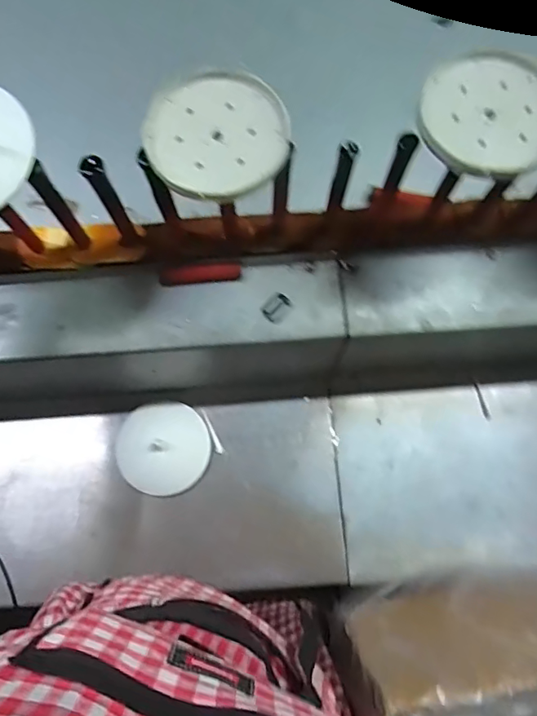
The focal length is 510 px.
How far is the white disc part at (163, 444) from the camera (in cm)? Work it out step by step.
Endpoints: (114, 451), (213, 451)
Actual span: about 13.5 cm
Apparent span = 213 - 114 = 99 px
Distance from the camera = focal length * actual span / apparent span = 510 * 13.5 / 99 = 69.5 cm
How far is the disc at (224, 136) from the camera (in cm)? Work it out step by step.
Endpoints: (140, 136), (291, 136)
Actual span: about 11.8 cm
Apparent span = 291 - 140 = 151 px
Distance from the camera = focal length * actual span / apparent span = 510 * 11.8 / 151 = 39.9 cm
